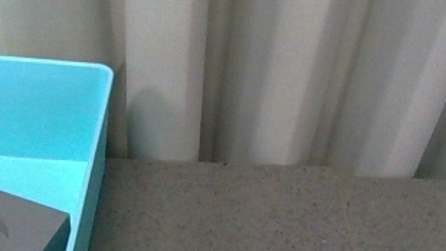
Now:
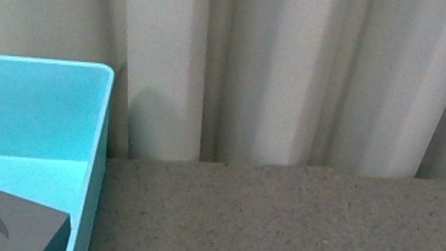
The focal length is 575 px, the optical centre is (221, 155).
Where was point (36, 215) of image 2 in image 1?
[36, 215]
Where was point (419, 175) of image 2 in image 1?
[418, 175]
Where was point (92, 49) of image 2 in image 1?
[91, 50]
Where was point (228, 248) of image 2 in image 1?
[226, 248]
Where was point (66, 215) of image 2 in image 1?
[66, 215]
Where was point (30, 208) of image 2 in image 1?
[30, 208]
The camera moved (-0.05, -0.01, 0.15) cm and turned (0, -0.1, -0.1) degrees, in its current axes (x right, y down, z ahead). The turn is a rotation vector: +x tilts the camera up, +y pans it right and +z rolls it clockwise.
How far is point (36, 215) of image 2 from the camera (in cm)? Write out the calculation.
Same point in image 1: (36, 215)
Lens distortion: small
Without the rotation = (36, 215) rotated by (0, 0.1, 0.1) degrees = (37, 215)
Shift in x = 37 - 36 = 1 px, too small to triangulate
Estimated depth ≈ 35.8 cm
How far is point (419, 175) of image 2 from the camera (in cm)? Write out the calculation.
Same point in image 1: (418, 175)
Lens distortion: small
Without the rotation = (418, 175) rotated by (0, 0.1, 0.1) degrees = (419, 175)
Shift in x = 419 - 419 = 0 px, too small to triangulate
Estimated depth ≈ 59.1 cm
